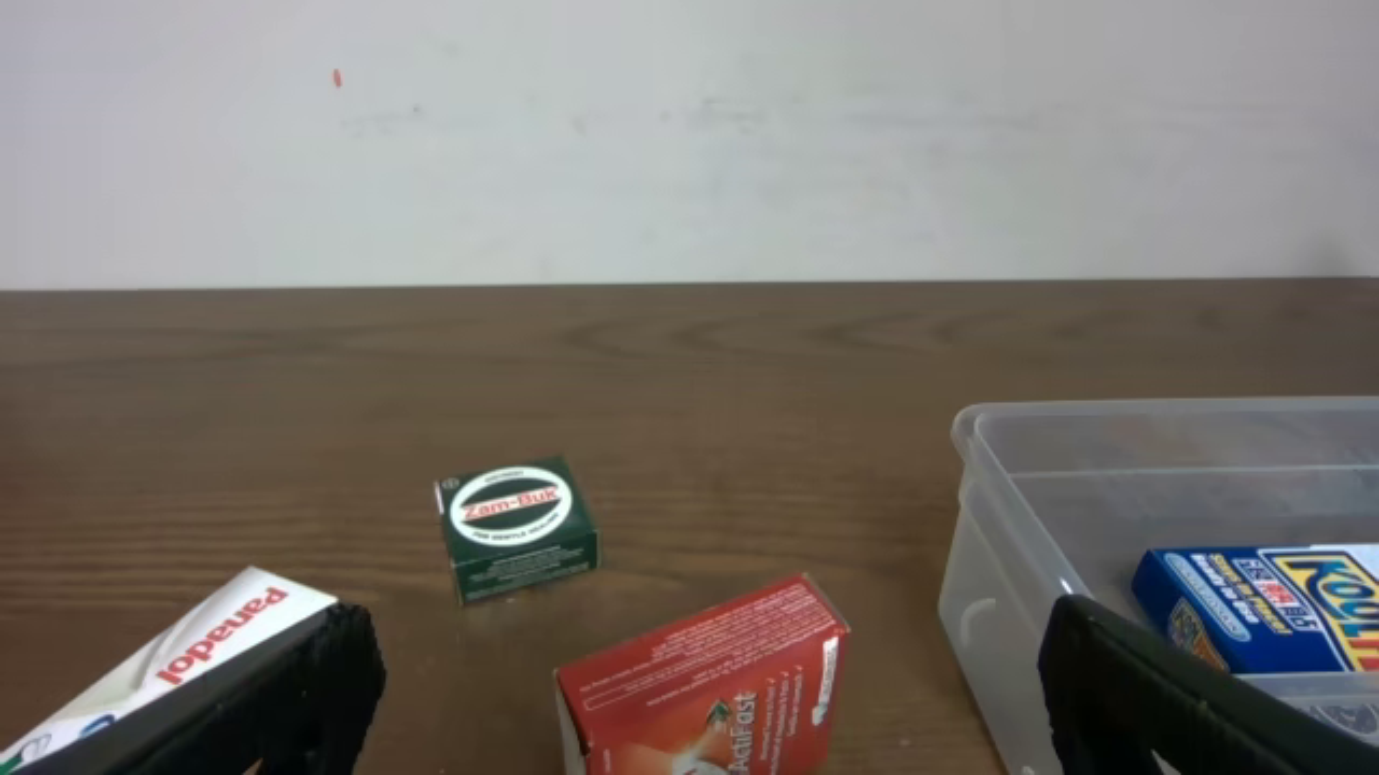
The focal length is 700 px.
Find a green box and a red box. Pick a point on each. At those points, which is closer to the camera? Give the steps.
Green box: at (520, 528), depth ≈ 31.3 cm
Red box: at (705, 698), depth ≈ 19.5 cm
Compare the depths: 19.5 < 31.3
Closer: red box
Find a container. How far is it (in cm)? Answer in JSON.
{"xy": [1104, 481], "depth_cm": 28.7}
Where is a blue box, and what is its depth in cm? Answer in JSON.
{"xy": [1272, 610], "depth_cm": 27.3}
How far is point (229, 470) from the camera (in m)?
0.382
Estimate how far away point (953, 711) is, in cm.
26.9
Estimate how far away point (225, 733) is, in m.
0.067
